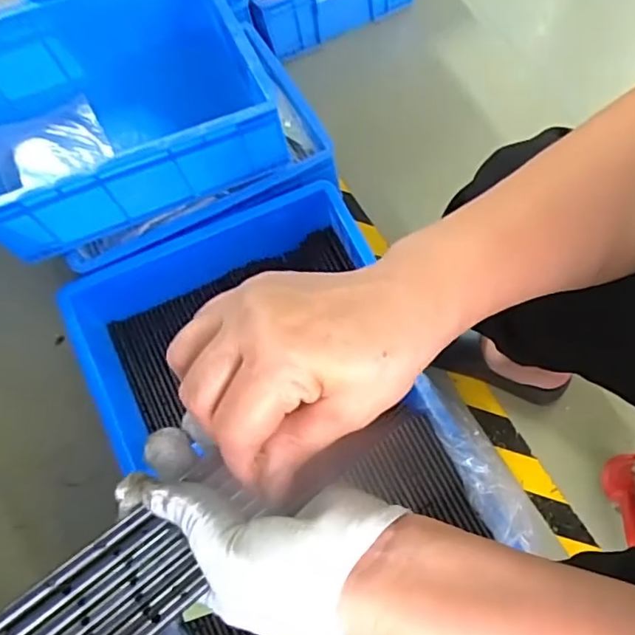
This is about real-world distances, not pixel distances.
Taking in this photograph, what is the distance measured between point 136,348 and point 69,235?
0.166 m

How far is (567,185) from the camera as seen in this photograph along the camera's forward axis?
270 mm

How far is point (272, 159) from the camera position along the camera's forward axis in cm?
89.5

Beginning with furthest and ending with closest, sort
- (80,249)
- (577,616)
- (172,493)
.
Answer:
(80,249)
(172,493)
(577,616)

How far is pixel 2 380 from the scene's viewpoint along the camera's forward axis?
3.293 ft

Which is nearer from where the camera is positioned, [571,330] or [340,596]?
[340,596]

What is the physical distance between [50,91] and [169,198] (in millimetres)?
296

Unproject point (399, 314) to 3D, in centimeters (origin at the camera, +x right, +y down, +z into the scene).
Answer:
(3.6, 0.1, 23.6)

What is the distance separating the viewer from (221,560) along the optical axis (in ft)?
0.738

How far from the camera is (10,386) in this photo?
3.285 ft

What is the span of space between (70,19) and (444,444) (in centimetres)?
81.3

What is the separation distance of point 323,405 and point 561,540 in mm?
582

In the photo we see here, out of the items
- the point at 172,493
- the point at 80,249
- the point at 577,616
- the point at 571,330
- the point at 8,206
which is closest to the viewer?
the point at 577,616

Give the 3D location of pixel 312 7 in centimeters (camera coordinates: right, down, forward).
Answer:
(1.9, -52.2, 114.5)

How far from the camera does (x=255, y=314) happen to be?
0.239m

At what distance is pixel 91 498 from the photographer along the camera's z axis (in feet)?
2.738

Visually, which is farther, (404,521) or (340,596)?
(404,521)

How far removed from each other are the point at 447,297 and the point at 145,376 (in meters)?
0.711

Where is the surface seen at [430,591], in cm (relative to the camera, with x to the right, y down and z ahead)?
(4.4, 11.1, 19.9)

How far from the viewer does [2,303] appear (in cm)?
104.8

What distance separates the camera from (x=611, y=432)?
697 mm

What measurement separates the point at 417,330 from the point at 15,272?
965mm

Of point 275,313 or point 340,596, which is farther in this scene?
point 275,313
